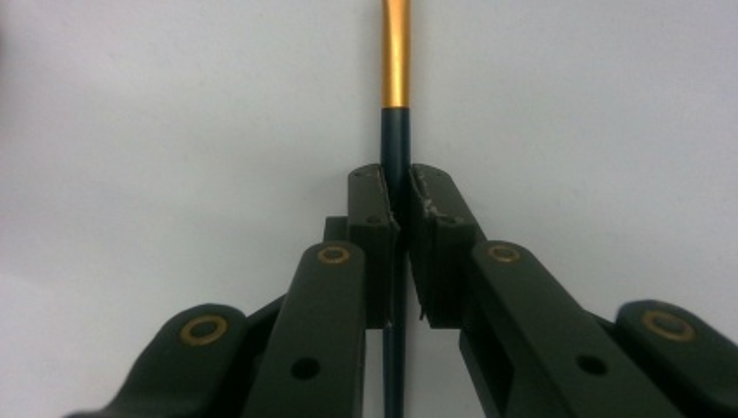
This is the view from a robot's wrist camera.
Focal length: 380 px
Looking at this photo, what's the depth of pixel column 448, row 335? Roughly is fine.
Around 0.11 m

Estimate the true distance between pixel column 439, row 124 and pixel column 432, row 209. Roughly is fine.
Around 0.04 m

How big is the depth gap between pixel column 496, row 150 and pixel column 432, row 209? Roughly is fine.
Around 0.03 m

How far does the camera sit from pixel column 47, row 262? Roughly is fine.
Around 0.11 m

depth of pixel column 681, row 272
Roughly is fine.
Around 0.11 m

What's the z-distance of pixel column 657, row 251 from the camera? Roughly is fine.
Around 0.11 m

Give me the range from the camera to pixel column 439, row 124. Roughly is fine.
Around 0.11 m

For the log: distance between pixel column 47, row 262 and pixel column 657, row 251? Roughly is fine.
Around 0.18 m

